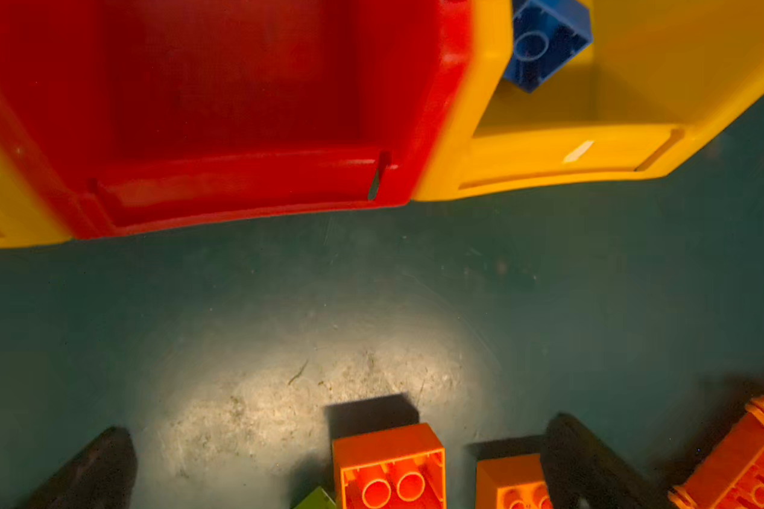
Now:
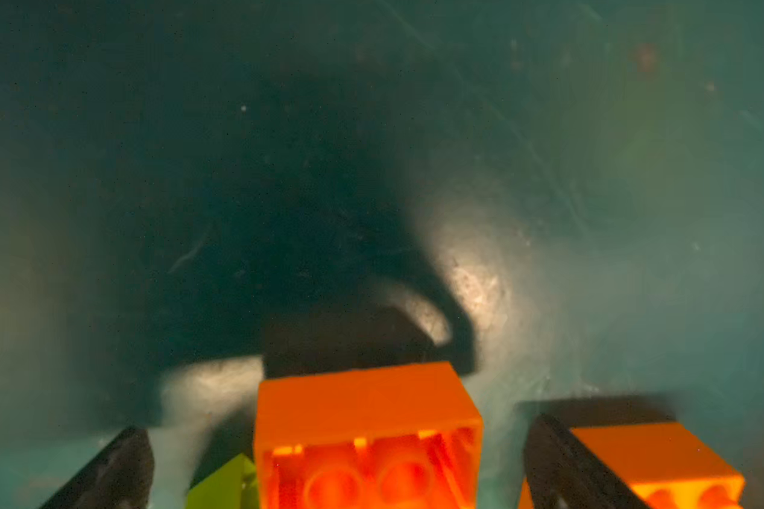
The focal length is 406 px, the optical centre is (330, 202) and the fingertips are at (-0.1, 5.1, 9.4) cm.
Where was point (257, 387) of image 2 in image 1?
[328, 444]
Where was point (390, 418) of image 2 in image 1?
[401, 451]
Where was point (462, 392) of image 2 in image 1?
[434, 435]
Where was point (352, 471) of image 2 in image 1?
[384, 481]
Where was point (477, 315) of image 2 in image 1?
[439, 397]
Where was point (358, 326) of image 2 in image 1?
[379, 407]
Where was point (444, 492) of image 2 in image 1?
[429, 491]
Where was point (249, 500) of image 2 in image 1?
out of view
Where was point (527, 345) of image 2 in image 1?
[465, 413]
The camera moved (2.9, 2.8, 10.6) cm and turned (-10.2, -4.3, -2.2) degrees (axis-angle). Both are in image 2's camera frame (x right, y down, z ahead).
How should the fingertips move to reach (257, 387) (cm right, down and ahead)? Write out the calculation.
Same point in image 1: (328, 444)
Lens distortion: small
Corrected for the turn = (328, 444) rotated by (10.2, 4.3, 2.2) degrees = (350, 355)
Disparity in x = 350 − 257 = 93 px
Pixels from centre = 350 − 330 = 20 px
Depth = (focal length × move right − pixels from centre × move ahead) / disparity = (406 × 2.9 − 20 × 10.6) / 93 = (1177.4 − 212) / 93 = 965.4 / 93 = 10.4 cm
Right of the camera ≈ -1.9 cm
Down from the camera ≈ 4.4 cm
Offset = (right, down, depth) − fingertips = (-1.9, 4.4, 10.4) − (-0.1, 5.1, 9.4) = (-1.8, -0.7, 1.0) cm
Between the fingers? maybe
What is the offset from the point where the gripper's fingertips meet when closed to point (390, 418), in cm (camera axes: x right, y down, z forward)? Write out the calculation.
Same point in image 1: (401, 451)
Lens distortion: small, but non-square pixels can throw off triangulation
Depth by eye ≈ 9.0 cm
Right of the camera ≈ 1.3 cm
Down from the camera ≈ 4.4 cm
Offset = (right, down, depth) − fingertips = (1.3, 4.4, 9.0) − (-0.1, 5.1, 9.4) = (1.4, -0.7, -0.4) cm
Between the fingers? yes
